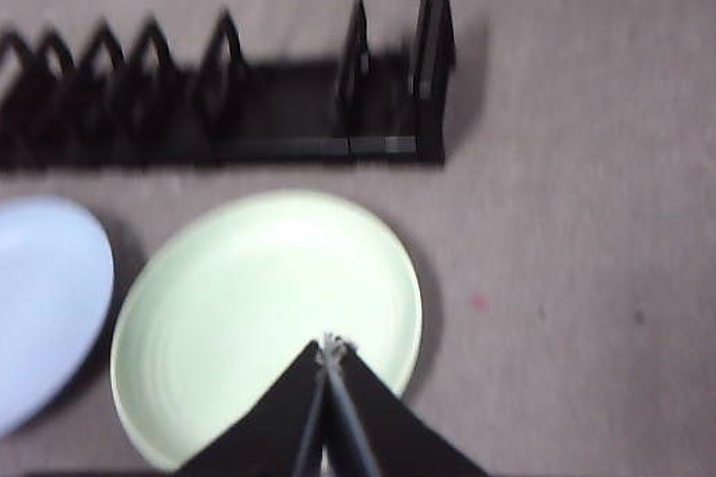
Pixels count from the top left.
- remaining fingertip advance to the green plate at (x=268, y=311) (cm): 27
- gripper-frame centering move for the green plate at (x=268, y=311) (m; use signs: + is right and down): [-0.04, 0.13]
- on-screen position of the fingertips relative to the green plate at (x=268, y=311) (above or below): below
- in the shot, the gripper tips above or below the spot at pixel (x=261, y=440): above
